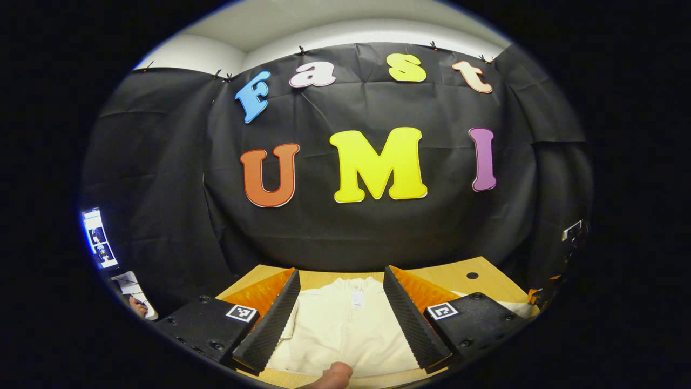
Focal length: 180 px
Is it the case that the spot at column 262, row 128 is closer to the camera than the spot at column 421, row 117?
no

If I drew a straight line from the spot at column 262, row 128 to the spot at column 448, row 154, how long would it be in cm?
79.6 centimetres

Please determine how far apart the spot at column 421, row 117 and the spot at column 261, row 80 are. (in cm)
84.9 centimetres

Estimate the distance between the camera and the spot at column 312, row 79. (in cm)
61.8 centimetres

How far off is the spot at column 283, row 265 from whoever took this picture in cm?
71.3 centimetres

